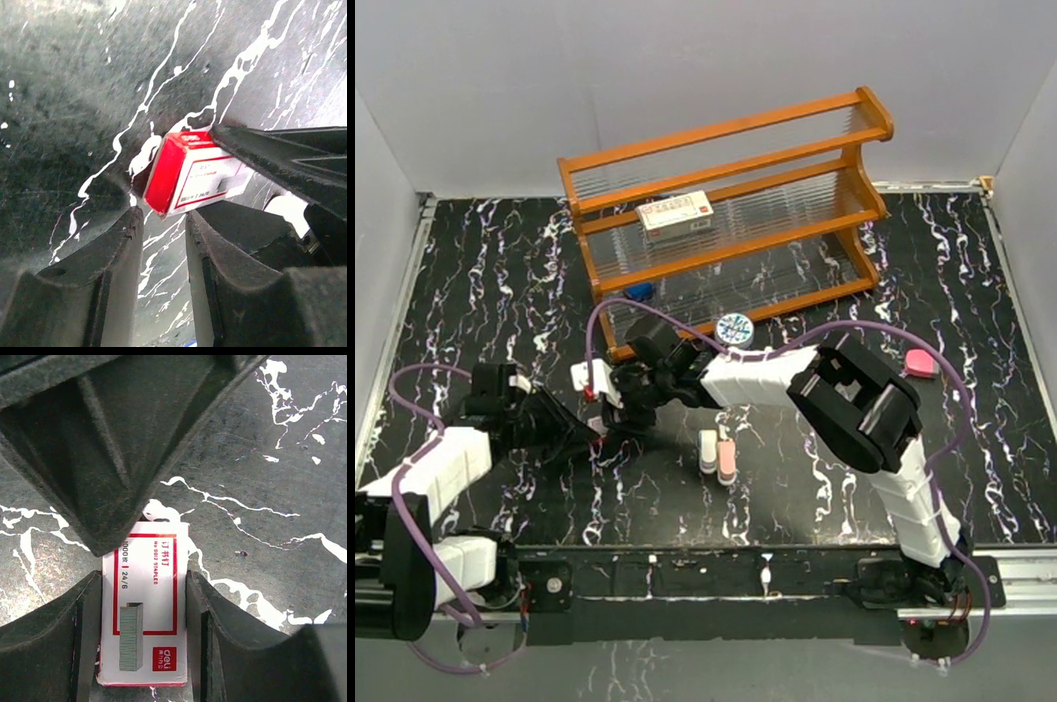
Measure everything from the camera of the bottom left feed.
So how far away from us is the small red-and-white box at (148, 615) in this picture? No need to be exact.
5 in
